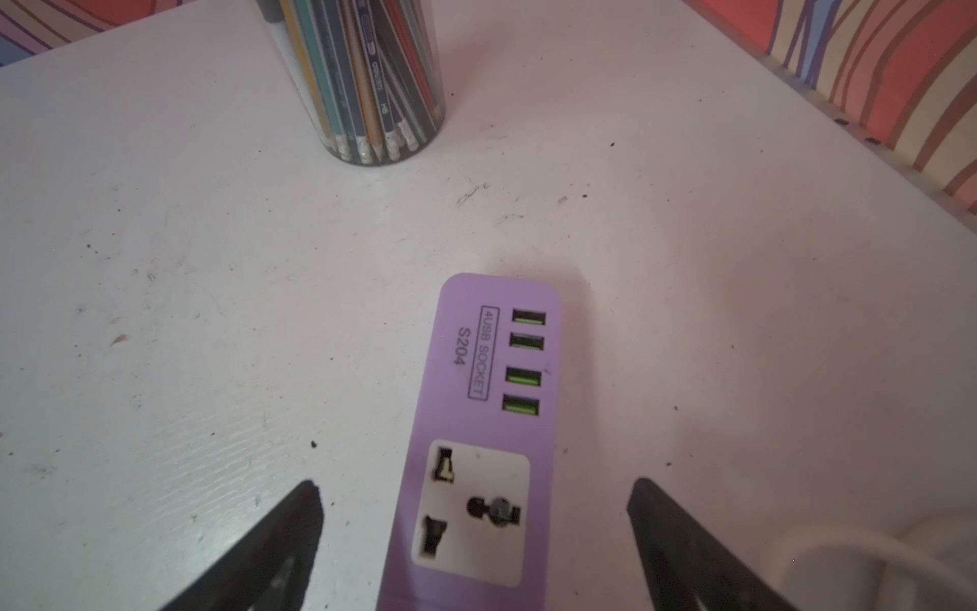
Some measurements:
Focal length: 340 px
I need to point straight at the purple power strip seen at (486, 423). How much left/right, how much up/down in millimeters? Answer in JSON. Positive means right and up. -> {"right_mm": 4, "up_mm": 1}
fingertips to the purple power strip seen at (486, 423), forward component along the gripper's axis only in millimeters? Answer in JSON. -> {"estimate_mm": 27}
